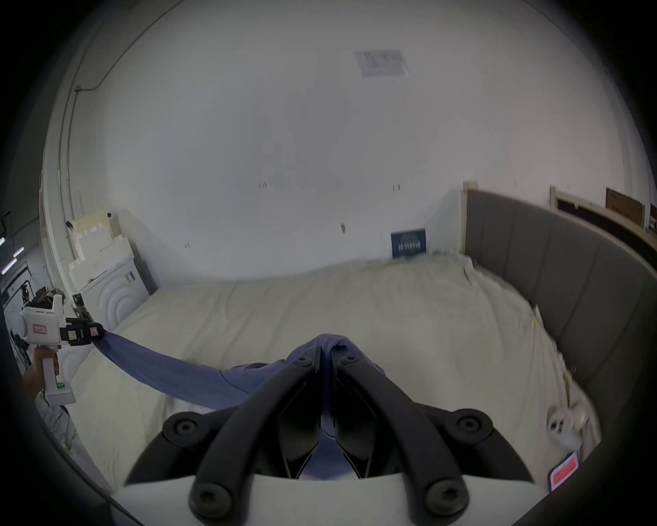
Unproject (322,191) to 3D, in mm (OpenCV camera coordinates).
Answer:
(-27, -331, 852)

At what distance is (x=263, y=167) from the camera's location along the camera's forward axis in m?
0.821

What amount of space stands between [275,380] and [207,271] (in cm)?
127.4

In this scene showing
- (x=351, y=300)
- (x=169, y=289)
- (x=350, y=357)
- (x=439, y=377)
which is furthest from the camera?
(x=169, y=289)

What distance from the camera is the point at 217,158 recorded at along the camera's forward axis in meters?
0.803

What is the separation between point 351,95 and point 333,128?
7.43 inches

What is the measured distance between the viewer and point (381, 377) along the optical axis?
70 mm

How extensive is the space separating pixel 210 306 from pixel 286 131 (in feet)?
2.914

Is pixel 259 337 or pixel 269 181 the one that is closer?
pixel 259 337

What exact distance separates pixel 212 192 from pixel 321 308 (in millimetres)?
838

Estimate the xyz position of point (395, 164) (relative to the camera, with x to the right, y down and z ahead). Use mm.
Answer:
(299, -445, 771)

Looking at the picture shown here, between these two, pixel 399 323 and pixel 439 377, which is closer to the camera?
pixel 439 377

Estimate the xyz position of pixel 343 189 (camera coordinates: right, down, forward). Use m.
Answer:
(0.066, -0.335, 0.842)

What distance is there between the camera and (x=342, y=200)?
86.4 centimetres

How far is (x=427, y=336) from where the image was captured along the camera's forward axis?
0.429m

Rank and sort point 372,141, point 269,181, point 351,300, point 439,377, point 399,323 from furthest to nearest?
point 269,181
point 372,141
point 351,300
point 399,323
point 439,377

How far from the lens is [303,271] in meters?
1.024

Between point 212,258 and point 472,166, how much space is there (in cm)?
152.6

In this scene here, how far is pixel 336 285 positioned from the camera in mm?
774

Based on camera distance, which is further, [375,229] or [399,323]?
[375,229]

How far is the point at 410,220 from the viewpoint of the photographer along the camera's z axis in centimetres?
87.1

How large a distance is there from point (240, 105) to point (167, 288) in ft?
4.341

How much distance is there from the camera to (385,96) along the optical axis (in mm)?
636
